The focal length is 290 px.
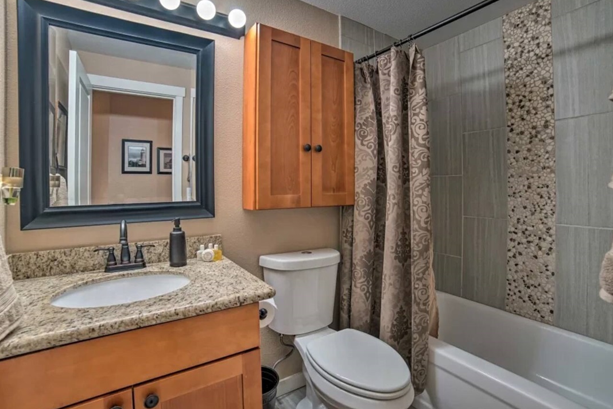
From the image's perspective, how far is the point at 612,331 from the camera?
1.41 m

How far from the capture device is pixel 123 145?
4.14 feet

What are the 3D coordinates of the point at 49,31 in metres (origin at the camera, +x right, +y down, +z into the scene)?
(-0.99, -0.67, 1.13)

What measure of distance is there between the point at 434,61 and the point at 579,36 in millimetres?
848

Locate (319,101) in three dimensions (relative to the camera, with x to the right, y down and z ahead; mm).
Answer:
(71, -548, 1562)

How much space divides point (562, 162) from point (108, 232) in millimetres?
2235

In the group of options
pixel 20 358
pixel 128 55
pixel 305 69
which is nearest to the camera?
pixel 20 358

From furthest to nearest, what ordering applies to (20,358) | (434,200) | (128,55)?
(434,200)
(128,55)
(20,358)

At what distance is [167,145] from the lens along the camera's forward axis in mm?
1348

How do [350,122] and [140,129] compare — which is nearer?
[140,129]

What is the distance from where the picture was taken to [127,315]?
2.51 ft

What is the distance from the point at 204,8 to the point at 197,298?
1284 millimetres

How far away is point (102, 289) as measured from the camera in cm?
108

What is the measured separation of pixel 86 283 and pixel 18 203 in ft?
1.29

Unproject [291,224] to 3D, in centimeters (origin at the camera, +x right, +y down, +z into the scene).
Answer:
(-9, 12, 170)

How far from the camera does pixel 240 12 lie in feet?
4.69

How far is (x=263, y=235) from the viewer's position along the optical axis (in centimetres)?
160

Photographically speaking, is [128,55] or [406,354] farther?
[406,354]

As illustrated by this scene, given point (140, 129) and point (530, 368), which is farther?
point (530, 368)

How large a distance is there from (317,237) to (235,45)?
3.73 ft

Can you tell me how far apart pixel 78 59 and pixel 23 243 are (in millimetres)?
758

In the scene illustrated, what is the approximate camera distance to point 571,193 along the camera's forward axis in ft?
5.02

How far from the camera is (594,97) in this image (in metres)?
1.45
